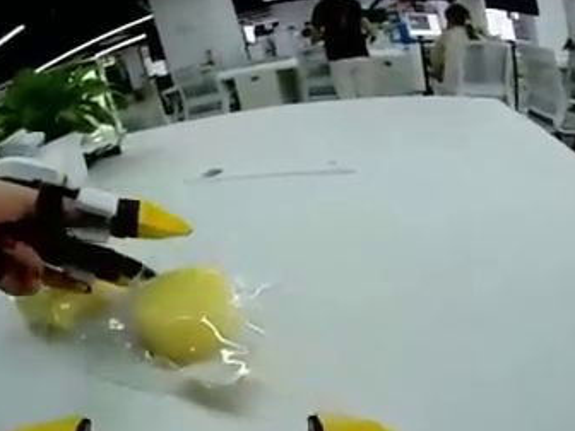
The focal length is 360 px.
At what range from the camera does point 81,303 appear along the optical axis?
1.042ft

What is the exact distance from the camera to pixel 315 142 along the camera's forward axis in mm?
704

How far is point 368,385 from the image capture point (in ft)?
0.70

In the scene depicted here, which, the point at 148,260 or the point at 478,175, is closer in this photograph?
the point at 148,260

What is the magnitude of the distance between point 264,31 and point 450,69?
4.21 meters

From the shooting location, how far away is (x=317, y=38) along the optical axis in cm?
284.1

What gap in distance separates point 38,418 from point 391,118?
2.759ft

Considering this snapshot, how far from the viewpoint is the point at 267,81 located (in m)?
3.17

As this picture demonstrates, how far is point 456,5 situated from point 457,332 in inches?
110.13

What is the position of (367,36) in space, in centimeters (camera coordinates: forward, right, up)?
(261.7, 70.4, 142.6)

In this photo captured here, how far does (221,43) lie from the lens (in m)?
5.12

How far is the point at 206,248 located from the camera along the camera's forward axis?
1.313 ft

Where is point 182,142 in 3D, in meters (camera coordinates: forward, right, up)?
(0.938, -0.276, 0.202)

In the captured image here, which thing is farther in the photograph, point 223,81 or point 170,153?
point 223,81

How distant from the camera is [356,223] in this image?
1.312 feet

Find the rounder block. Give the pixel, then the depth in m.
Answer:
[180,317], 0.242 m

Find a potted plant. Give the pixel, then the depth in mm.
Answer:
(52, 98), 684 mm

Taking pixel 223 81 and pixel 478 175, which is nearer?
pixel 478 175

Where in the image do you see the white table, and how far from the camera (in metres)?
[471,286], 0.279 metres

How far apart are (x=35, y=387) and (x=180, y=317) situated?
0.15 m
